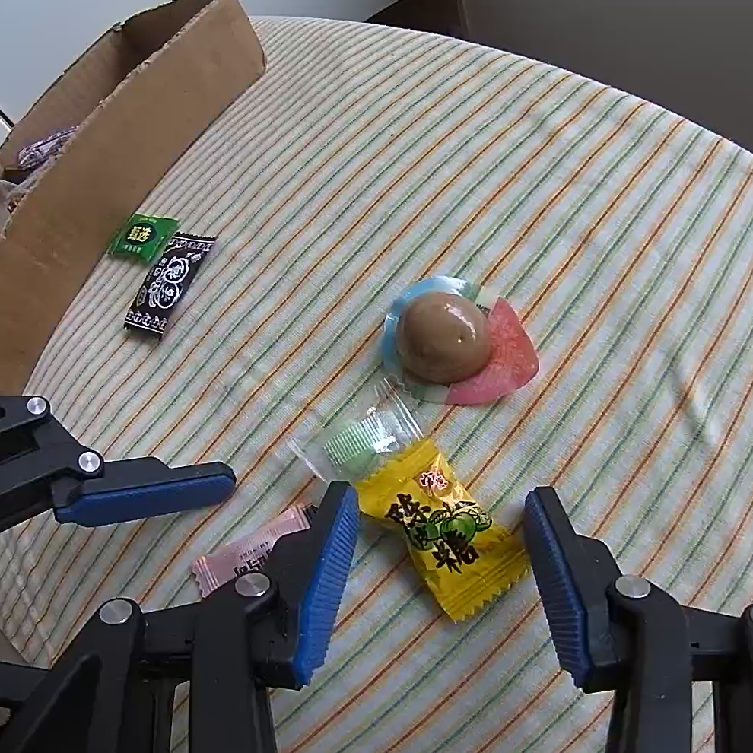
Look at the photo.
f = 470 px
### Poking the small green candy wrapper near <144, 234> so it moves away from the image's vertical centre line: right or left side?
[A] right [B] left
A

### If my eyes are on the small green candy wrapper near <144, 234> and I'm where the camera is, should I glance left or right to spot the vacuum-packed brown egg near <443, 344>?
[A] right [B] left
A

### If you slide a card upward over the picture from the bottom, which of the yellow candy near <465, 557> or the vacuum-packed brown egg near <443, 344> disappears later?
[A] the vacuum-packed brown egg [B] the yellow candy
A

